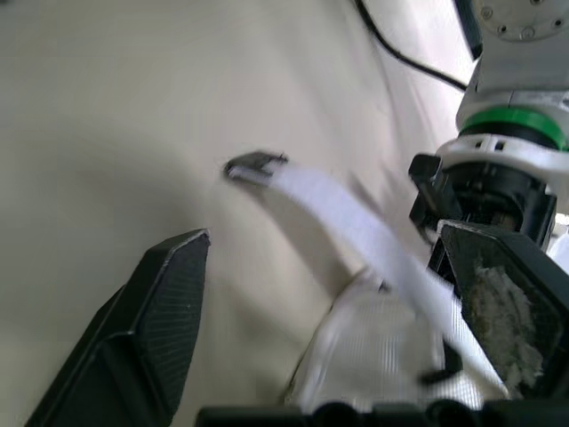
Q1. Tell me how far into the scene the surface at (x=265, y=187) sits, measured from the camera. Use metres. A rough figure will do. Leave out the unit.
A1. 0.12

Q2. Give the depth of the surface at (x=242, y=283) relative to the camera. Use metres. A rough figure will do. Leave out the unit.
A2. 0.11

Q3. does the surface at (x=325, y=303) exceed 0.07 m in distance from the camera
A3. Yes

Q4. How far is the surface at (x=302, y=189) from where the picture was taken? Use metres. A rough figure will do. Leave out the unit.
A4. 0.11

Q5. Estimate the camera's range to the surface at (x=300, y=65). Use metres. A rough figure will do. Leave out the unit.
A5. 0.15

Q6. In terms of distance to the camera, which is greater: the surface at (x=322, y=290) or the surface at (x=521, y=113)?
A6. surface at (x=521, y=113)

